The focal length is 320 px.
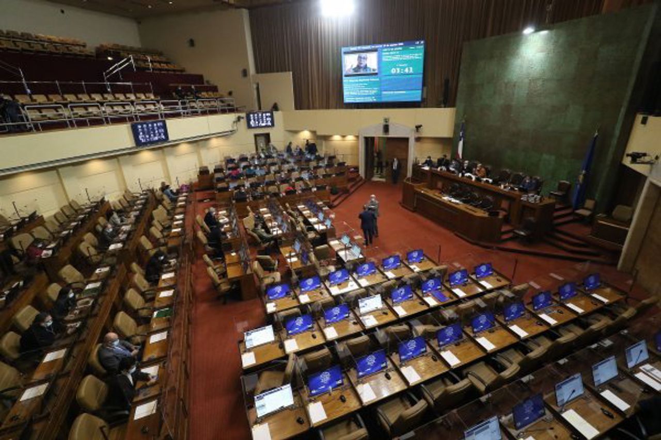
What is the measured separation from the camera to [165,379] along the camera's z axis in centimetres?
483

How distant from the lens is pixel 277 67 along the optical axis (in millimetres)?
21359

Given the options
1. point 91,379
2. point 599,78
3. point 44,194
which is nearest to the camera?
point 91,379

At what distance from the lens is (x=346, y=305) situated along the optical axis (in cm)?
607

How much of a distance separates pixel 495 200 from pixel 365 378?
30.3 ft

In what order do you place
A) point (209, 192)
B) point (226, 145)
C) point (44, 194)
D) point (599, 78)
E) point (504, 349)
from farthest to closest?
point (226, 145) > point (209, 192) > point (44, 194) > point (599, 78) > point (504, 349)

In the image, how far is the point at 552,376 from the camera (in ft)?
15.7

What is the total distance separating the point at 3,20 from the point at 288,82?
1412 centimetres

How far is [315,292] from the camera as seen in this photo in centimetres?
688

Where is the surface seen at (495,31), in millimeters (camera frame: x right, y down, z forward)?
(7473, -8537, 14633)

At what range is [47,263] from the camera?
8078mm

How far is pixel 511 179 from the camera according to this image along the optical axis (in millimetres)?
12922

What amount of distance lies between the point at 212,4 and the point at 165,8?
313 cm

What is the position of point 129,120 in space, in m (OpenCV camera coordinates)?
(-8.73, -4.31, 14.05)

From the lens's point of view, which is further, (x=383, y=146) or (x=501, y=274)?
(x=383, y=146)

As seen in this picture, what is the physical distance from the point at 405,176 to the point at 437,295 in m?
13.2

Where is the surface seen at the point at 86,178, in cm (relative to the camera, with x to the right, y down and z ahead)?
(-1021, -173, 1352)

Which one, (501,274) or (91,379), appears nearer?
(91,379)

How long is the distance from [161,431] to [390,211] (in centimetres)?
1130

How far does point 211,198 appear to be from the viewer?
16.4 metres

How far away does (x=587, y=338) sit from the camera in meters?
5.62

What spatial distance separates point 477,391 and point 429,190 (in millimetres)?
9362

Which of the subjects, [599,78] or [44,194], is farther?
[44,194]
